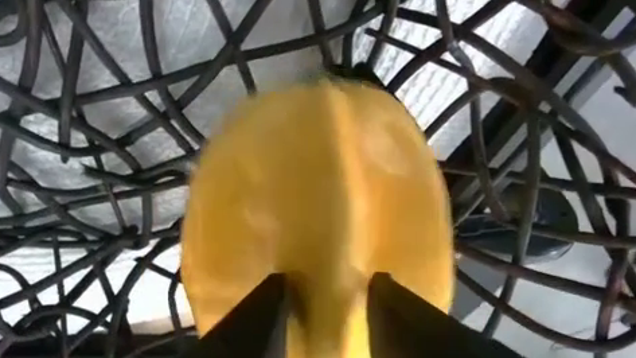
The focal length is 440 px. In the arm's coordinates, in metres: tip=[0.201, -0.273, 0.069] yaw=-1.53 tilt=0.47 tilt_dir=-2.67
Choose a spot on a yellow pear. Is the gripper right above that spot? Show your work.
Yellow pear: pixel (319, 203)
Spot straight below the gripper: (338, 302)
Offset right in the image ≈ -0.003 m
Offset up in the image ≈ 0.024 m
Image right, in the arm's axes = (cos(yaw), sin(yaw)) = (cos(-1.53), sin(-1.53)) = (0.041, -0.999)
Image up, in the arm's axes = (-sin(yaw), cos(yaw)) = (0.999, 0.041)
Move = offset right * image right + offset up * image up = -0.003 * (0.041, -0.999) + 0.024 * (0.999, 0.041) = (0.024, 0.004) m
Goal = tip + move = (0.201, -0.273) + (0.024, 0.004) = (0.225, -0.269) m
Distance to move = sqrt(0.024^2 + 0.004^2) = 0.024 m
Lined up (within 0.02 m)? 0.024 >= 0.02, so no
